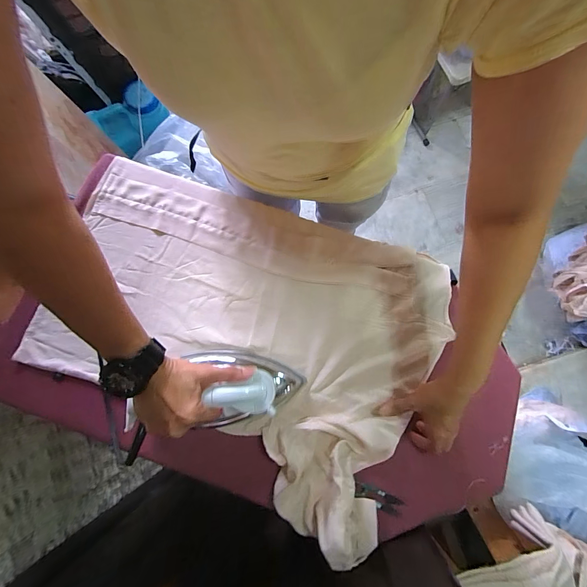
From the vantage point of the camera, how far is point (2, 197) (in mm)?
258

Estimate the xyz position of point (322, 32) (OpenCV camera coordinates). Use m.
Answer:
(0.019, -0.168, 0.183)

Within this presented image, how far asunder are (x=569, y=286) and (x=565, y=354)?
36.9 cm

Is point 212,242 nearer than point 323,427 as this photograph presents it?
No

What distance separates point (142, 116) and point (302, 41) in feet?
3.825

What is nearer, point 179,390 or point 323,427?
point 179,390

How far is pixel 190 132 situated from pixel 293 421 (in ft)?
3.254

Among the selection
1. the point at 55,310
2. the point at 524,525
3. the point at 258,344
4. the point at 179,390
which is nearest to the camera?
the point at 55,310

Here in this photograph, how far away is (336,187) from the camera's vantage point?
0.494m

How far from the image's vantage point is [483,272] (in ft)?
1.097

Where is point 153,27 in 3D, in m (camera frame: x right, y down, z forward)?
(-0.090, -0.171, 0.188)

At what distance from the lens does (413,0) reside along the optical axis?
165 millimetres

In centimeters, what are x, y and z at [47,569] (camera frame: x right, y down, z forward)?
(-47.2, 53.0, 63.5)

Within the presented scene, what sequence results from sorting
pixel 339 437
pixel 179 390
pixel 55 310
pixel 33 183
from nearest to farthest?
pixel 33 183
pixel 55 310
pixel 179 390
pixel 339 437

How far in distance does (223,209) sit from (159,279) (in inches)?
6.70

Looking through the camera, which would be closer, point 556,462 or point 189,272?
point 189,272

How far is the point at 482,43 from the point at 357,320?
0.388m

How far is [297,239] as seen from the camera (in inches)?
21.35

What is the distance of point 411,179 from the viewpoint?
1.390 meters

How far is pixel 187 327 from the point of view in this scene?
52.5cm

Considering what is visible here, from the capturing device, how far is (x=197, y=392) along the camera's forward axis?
377 mm

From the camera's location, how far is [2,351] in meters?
0.521

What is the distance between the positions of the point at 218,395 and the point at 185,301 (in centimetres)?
20.8
